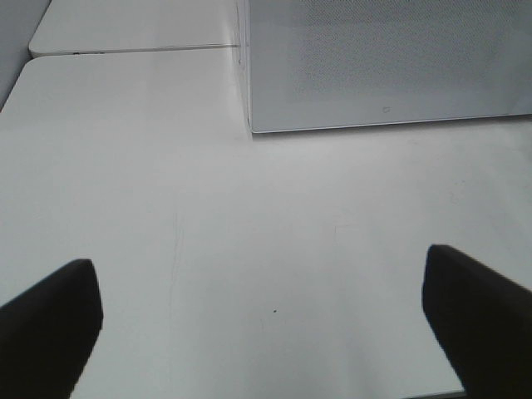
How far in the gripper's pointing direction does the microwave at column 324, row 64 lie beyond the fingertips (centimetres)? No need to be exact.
38 centimetres more.
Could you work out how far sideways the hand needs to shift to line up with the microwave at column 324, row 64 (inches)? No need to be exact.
Estimate: 3 inches to the right.
